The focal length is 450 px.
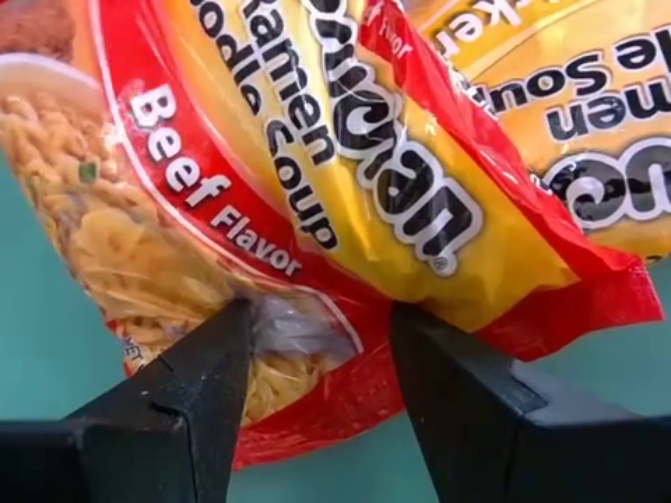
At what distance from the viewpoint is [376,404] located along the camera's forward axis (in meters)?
0.113

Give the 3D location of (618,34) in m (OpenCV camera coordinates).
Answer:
(0.059, -0.046, 0.101)

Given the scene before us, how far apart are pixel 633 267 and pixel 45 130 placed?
0.117m

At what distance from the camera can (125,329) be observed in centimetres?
10.0

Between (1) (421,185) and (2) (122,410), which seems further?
(1) (421,185)

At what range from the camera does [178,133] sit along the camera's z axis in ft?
0.289

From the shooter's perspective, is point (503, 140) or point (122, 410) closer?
point (122, 410)

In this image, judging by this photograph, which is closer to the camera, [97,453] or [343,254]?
[97,453]

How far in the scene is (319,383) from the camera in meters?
0.109

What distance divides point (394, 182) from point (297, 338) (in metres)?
0.042

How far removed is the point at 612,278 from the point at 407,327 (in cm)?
3.9

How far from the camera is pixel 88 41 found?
0.085 meters

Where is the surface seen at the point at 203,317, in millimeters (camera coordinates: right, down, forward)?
(-30, 15, 99)

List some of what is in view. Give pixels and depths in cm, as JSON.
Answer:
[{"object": "yellow packet", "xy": [571, 126], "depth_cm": 9.9}, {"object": "beef packet", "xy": [262, 210], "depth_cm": 9.2}]

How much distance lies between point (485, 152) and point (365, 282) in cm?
3.4

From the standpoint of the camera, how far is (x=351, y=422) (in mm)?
115

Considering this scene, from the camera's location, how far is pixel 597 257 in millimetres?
83

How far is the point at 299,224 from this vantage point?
88mm
